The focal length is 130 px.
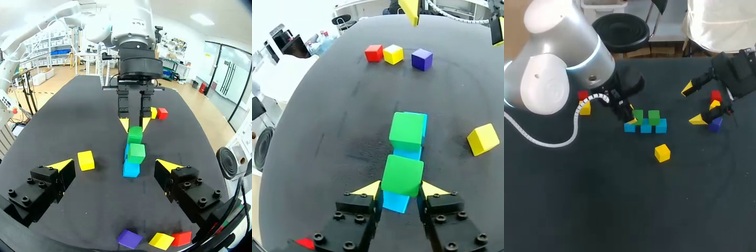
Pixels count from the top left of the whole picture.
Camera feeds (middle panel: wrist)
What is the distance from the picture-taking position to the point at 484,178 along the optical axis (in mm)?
124

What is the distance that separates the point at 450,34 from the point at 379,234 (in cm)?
51.5

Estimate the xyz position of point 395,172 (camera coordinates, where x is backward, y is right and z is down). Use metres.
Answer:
(-0.101, 0.014, 0.038)

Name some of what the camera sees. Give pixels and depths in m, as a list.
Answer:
- blue cube (395, 201): 0.120 m

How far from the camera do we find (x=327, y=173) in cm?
18.6

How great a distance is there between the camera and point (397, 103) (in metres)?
0.210

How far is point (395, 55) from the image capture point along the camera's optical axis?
0.241m

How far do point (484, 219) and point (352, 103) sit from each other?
0.282 metres

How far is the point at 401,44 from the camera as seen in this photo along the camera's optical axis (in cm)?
29.5

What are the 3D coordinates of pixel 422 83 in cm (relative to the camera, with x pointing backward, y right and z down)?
(-21.8, 7.7, -7.7)

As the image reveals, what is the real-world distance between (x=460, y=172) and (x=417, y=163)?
0.089m

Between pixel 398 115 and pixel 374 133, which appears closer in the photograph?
pixel 398 115

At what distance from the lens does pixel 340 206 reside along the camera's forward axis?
6.9 cm

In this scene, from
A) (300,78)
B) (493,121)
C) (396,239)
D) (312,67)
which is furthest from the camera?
(300,78)

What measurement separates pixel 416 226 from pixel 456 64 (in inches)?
11.99

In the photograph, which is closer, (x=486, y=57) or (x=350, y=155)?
(x=350, y=155)

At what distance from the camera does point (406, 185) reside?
0.312 feet

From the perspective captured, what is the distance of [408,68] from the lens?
244mm
